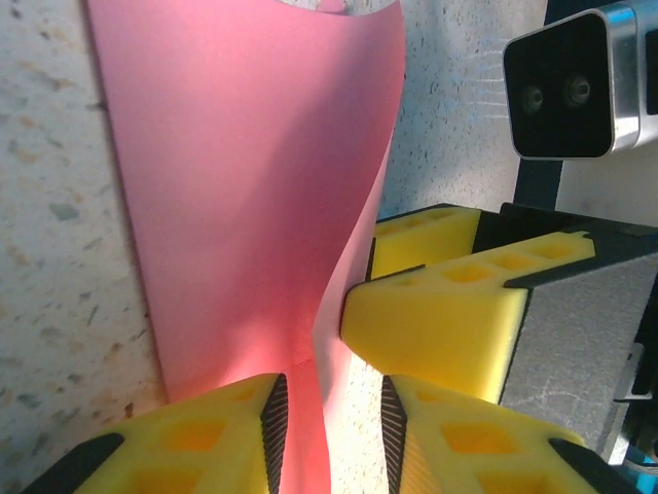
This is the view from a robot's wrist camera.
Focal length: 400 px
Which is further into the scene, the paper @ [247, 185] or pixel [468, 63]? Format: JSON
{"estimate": "pixel [468, 63]"}

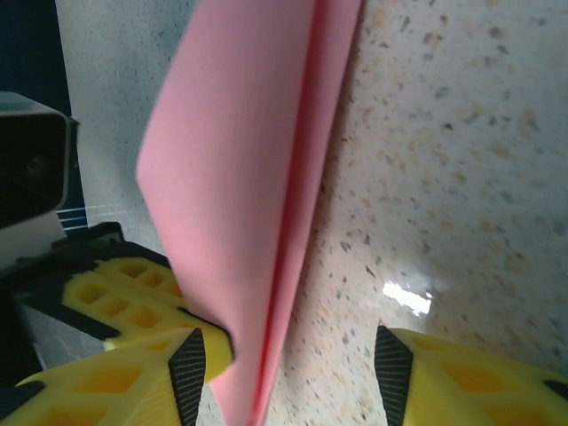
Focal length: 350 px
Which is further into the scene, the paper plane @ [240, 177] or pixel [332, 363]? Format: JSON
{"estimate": "pixel [332, 363]"}

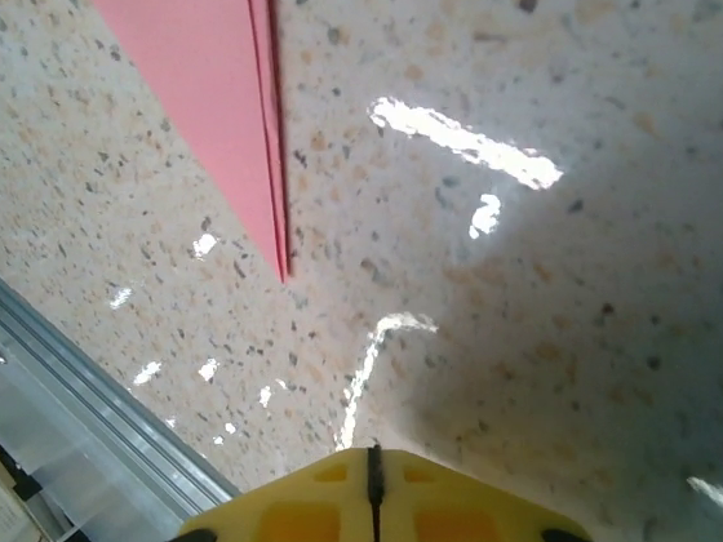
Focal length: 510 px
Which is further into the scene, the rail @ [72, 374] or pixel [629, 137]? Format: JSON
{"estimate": "rail @ [72, 374]"}

